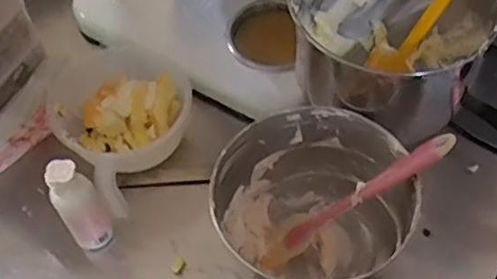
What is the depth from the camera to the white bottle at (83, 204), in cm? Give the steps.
Edges: (51, 160), (106, 245)
True size across the view ≈ 10.9 cm
Size in pixels = sqrt((106 - 51)^2 + (245 - 160)^2) = 101 px
Focal length ≈ 590 px
Distance = focal length * true size / size in pixels = 590 * 10.9 / 101 = 63.7 cm
